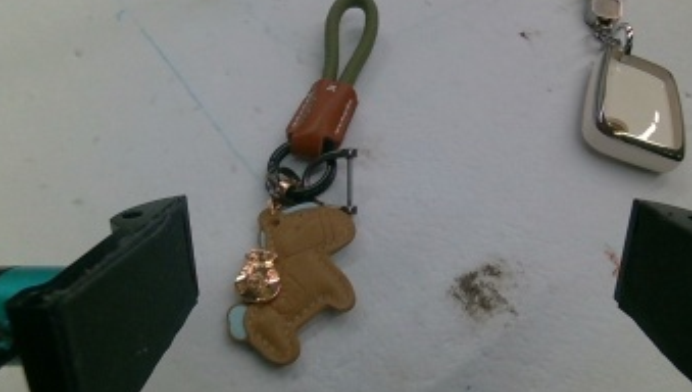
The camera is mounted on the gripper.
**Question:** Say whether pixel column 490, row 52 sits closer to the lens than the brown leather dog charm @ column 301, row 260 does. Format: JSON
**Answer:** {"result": false}

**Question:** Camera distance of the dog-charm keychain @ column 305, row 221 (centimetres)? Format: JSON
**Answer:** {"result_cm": 16.3}

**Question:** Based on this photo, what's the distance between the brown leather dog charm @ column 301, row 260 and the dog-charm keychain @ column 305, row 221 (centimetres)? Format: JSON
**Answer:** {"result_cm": 1.5}

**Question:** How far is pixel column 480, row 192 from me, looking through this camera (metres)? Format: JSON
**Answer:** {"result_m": 0.180}

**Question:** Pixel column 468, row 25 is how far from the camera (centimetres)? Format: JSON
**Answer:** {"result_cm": 24.2}

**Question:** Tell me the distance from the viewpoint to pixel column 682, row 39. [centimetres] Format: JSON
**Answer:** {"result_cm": 24.5}

